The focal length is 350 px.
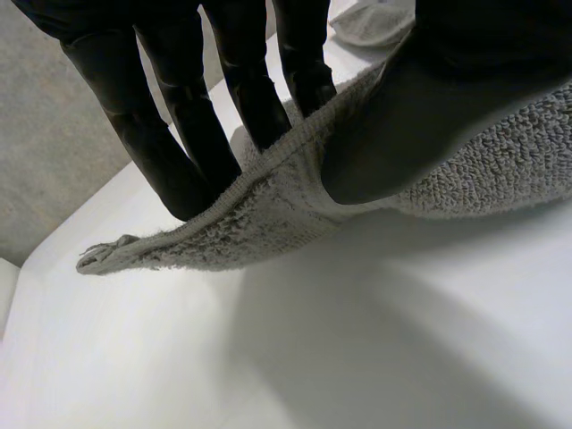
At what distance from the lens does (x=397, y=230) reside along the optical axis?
7.82 inches

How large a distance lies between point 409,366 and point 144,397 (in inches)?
6.63

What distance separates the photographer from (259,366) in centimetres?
18.9

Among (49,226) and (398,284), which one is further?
(49,226)

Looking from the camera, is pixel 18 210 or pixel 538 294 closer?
pixel 538 294

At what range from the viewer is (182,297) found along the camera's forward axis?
266 millimetres

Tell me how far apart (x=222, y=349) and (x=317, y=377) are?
0.228ft

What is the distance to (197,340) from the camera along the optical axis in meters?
0.23

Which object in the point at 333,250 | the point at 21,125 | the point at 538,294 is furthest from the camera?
the point at 21,125

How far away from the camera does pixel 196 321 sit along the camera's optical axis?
0.24 metres

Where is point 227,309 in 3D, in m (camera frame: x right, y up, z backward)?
(-0.039, -0.061, -0.231)

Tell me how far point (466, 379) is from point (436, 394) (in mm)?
13

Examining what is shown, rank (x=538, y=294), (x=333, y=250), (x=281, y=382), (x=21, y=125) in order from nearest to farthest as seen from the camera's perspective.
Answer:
(x=538, y=294) < (x=281, y=382) < (x=333, y=250) < (x=21, y=125)

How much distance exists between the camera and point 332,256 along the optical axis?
0.21m

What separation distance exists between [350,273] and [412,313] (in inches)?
1.66

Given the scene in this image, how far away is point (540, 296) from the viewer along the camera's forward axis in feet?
0.47

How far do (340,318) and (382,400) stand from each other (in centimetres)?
4.5

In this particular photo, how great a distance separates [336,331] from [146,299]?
0.594ft

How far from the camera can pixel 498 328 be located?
0.14 metres

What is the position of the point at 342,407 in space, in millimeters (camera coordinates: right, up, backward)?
(25, -84, -153)

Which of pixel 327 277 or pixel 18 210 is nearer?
pixel 327 277

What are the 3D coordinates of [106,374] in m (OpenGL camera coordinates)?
(-0.133, -0.116, -0.257)

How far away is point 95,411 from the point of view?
239 millimetres
